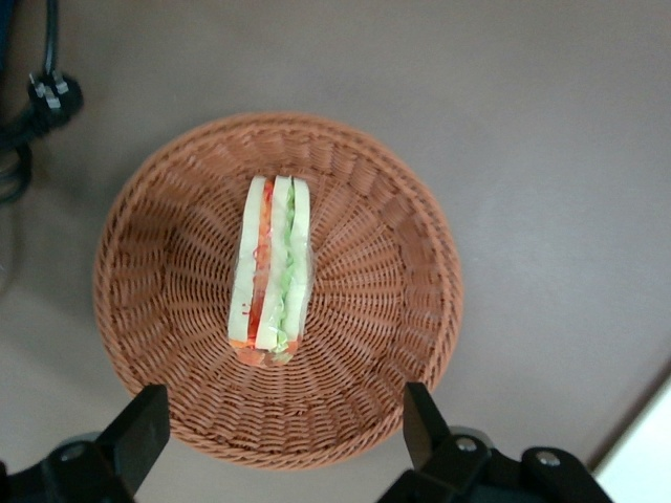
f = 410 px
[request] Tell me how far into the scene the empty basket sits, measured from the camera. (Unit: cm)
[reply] I don't see any empty basket in this image.
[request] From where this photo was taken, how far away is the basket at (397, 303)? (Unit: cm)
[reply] 36.8 centimeters
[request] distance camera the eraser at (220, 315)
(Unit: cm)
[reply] The camera can't see the eraser from here.
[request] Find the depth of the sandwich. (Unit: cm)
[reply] 27.7 centimeters
